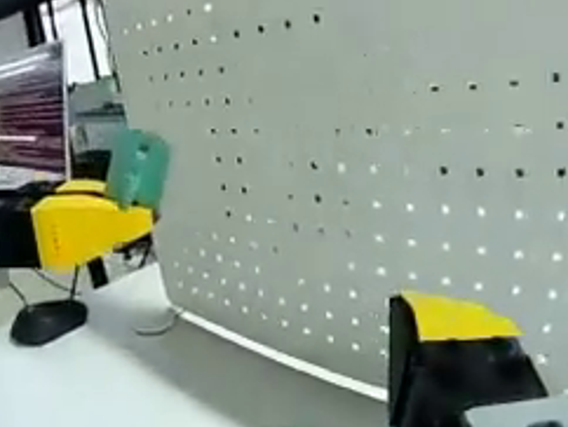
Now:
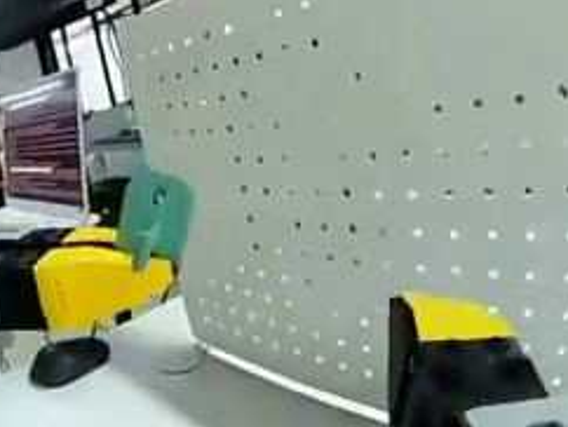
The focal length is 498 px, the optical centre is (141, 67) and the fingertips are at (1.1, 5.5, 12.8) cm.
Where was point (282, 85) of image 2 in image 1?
[263, 62]
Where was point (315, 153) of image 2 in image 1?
[293, 128]
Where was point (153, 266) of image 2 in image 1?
[135, 212]
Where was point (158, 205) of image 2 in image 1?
[140, 159]
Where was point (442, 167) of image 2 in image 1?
[413, 145]
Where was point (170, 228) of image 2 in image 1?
[150, 180]
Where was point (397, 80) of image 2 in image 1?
[383, 61]
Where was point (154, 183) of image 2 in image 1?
[137, 140]
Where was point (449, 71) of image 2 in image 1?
[434, 53]
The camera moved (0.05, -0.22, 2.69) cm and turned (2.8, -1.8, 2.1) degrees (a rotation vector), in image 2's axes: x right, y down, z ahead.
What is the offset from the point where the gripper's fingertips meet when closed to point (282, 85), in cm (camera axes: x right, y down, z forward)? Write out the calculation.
Same point in image 1: (263, 62)
Lens distortion: small
Corrected for the turn = (263, 62) rotated by (-2.8, 1.8, -2.1) degrees = (280, 82)
Disparity in y = 82 - 85 = -3 px, too small to triangulate
Estimated depth ≈ 34.0 cm
Right of the camera ≈ 9.9 cm
Down from the camera ≈ 1.2 cm
From the fingertips = (right, down, depth) - fingertips = (9.9, 1.2, 34.0) - (1.1, 5.5, 12.8) = (8.8, -4.3, 21.2) cm
Is that point where the fingertips would close? no
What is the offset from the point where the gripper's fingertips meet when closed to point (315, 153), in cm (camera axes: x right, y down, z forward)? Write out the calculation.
Same point in image 1: (293, 128)
Lens distortion: small
Corrected for the turn = (293, 128) rotated by (-2.8, 1.8, -2.1) degrees = (314, 148)
Disparity in y = 148 - 153 = -5 px, too small to triangulate
Estimated depth ≈ 32.5 cm
Right of the camera ≈ 12.0 cm
Down from the camera ≈ 5.9 cm
From the fingertips = (right, down, depth) - fingertips = (12.0, 5.9, 32.5) - (1.1, 5.5, 12.8) = (10.9, 0.4, 19.7) cm
Is that point where the fingertips would close? no
